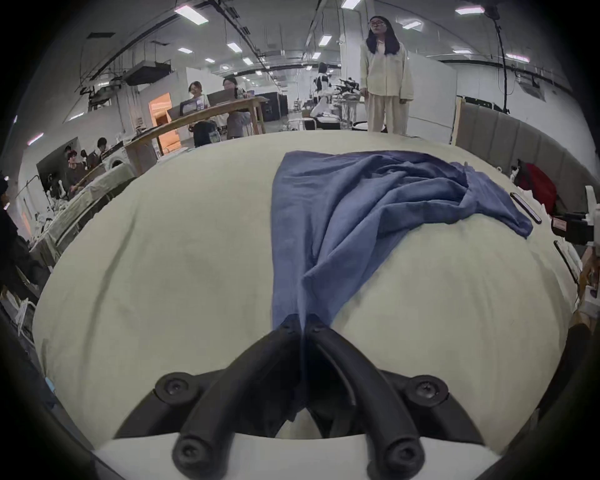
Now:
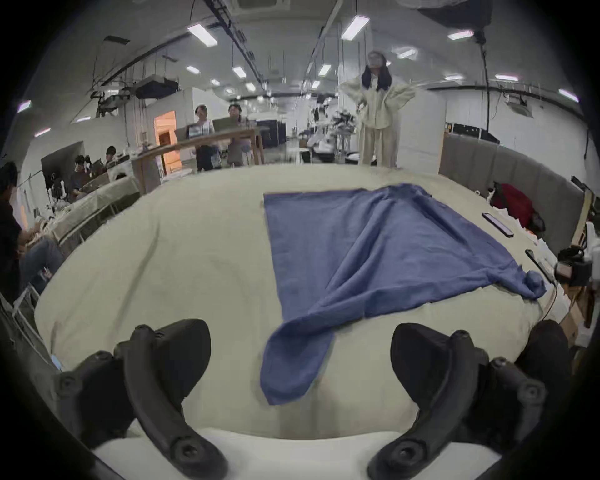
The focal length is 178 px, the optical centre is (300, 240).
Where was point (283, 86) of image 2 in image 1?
[282, 58]
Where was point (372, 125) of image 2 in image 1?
[382, 92]
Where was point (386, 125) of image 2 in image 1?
[397, 91]
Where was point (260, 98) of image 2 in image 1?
[258, 73]
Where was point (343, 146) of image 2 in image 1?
[348, 116]
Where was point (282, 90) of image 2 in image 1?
[280, 63]
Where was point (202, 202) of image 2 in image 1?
[187, 179]
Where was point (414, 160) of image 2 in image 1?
[425, 131]
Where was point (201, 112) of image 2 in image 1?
[195, 89]
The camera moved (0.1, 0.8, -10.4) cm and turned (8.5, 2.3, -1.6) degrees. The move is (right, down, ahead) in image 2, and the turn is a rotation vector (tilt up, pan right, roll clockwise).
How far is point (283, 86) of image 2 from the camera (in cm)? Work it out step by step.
In image 1: (282, 58)
Lens distortion: too large to triangulate
Depth by eye ≈ 547.4 cm
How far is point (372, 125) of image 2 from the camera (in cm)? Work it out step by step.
In image 1: (382, 92)
Lens distortion: too large to triangulate
Depth by eye ≈ 132.3 cm
